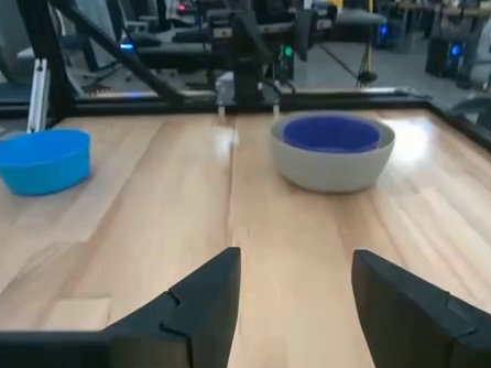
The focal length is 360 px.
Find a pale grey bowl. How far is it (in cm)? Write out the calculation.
Location: (325, 172)
Edge pixels: (272, 152), (390, 152)
Span in the image = 390 - 272 = 118 px
Actual span ≈ 14.4 cm
Distance from the camera = focal length · actual span / span in the image = 360 · 14.4 / 118 = 43.9 cm
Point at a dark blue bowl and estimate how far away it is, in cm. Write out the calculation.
Location: (328, 133)
Edge pixels: (283, 134), (379, 134)
Span in the image = 379 - 283 = 96 px
Actual span ≈ 12.9 cm
Distance from the camera = focal length · actual span / span in the image = 360 · 12.9 / 96 = 48.4 cm
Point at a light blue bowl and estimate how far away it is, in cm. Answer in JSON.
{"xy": [46, 165], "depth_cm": 41.6}
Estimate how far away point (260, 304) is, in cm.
30.3
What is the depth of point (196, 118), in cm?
69.8
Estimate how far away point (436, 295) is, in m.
0.074
